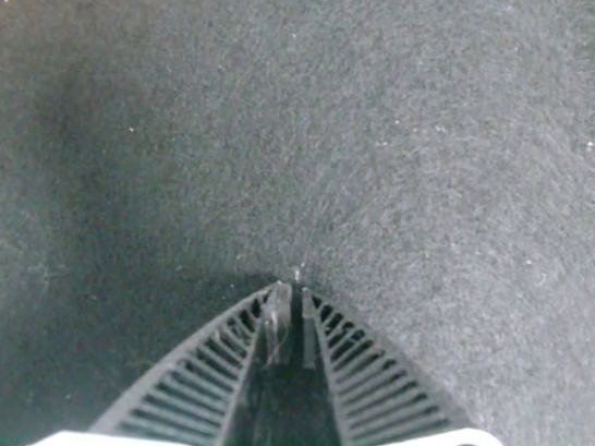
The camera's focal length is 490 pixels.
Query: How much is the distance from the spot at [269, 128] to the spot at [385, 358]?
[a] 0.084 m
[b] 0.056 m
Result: a
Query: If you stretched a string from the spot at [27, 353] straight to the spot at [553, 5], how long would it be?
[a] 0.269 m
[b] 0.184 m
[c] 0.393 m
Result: b
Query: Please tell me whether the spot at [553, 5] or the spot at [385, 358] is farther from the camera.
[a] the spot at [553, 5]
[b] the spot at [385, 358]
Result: a
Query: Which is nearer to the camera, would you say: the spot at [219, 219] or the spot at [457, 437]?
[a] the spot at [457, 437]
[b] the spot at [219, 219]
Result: a
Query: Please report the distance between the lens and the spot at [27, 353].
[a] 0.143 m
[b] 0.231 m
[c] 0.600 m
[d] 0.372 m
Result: a
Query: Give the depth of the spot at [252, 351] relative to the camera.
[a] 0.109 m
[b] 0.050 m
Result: a
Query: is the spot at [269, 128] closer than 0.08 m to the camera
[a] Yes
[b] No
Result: b
